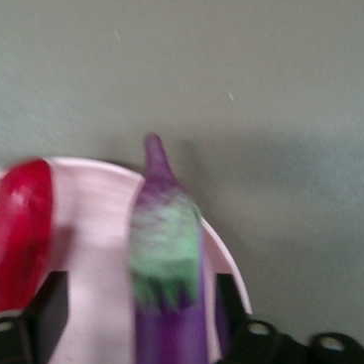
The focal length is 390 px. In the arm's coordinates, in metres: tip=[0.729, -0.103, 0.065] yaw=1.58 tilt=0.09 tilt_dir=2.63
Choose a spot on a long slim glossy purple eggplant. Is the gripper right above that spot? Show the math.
Long slim glossy purple eggplant: at (164, 286)
Going straight down, the gripper lands at: (140, 305)
Gap right in the image ≈ 0.009 m
Gap up in the image ≈ 0.015 m
Image right, in the arm's axes = (cos(yaw), sin(yaw)) = (cos(1.58), sin(1.58)) = (-0.009, 1.000)
Image up, in the arm's axes = (-sin(yaw), cos(yaw)) = (-1.000, -0.009)
Move = gap right × image right + gap up × image up = 0.009 × (-0.009, 1.000) + 0.015 × (-1.000, -0.009) = (-0.015, 0.009) m
Target = tip + move = (0.729, -0.103) + (-0.015, 0.009) = (0.714, -0.094) m
Distance to move = √((-0.015)² + 0.009²) = 0.017 m
Lined up (within 0.02 m)? 0.017 < 0.02, so yes
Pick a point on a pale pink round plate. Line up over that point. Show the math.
Pale pink round plate: at (93, 235)
Going straight down, the gripper lands at: (140, 305)
Gap right in the image ≈ -0.028 m
Gap up in the image ≈ 0.018 m
Image right, in the arm's axes = (cos(yaw), sin(yaw)) = (cos(1.58), sin(1.58)) = (-0.009, 1.000)
Image up, in the arm's axes = (-sin(yaw), cos(yaw)) = (-1.000, -0.009)
Move = gap right × image right + gap up × image up = -0.028 × (-0.009, 1.000) + 0.018 × (-1.000, -0.009) = (-0.018, -0.028) m
Target = tip + move = (0.729, -0.103) + (-0.018, -0.028) = (0.711, -0.131) m
Distance to move = √((-0.018)² + (-0.028)²) = 0.033 m
Lined up before the move (within 0.02 m)? 0.033 ≥ 0.02, so no
